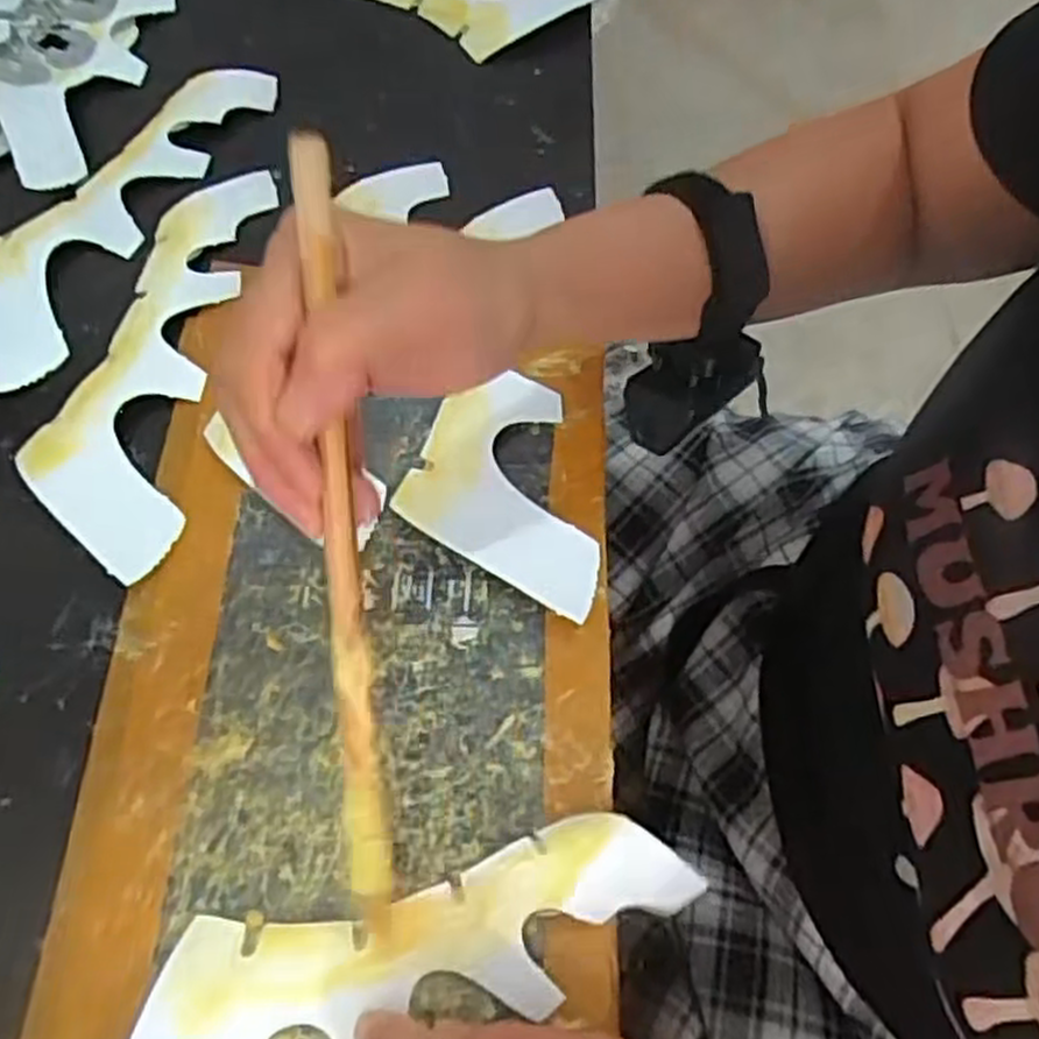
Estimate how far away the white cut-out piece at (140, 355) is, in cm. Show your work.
Edges: (275, 183), (62, 528)
Actual size across the view ≈ 19.8 cm
Size in the image = √((275 − 62)² + (528 − 183)²) = 405 px
Focal length ≈ 900 px
Distance from the camera = focal length × actual size / size in the image = 900 × 19.8 / 405 = 44.0 cm
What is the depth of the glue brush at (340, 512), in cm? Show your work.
Edges: (309, 131), (375, 928)
Actual size across the view ≈ 24.4 cm
Size in the image = √((375 − 309)² + (928 − 131)²) = 800 px
Distance from the camera = focal length × actual size / size in the image = 900 × 24.4 / 800 = 27.4 cm
